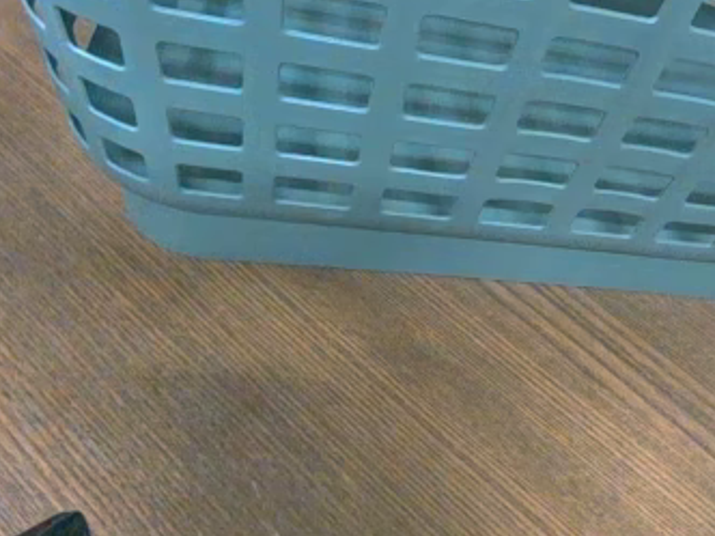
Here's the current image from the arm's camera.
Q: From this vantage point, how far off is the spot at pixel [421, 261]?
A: 28.9 centimetres
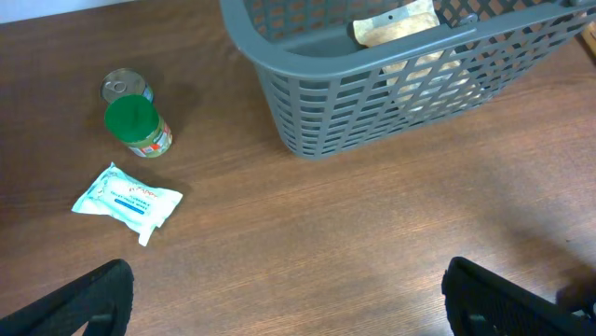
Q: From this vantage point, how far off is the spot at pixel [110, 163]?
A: 47.9 centimetres
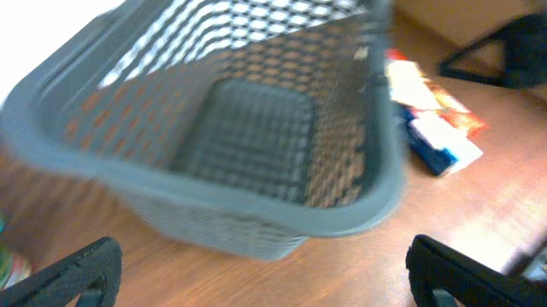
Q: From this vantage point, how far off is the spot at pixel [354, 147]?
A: 28.0 centimetres
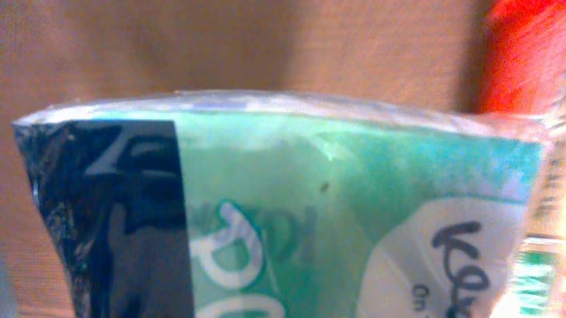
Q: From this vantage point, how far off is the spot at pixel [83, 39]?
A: 16.3 centimetres
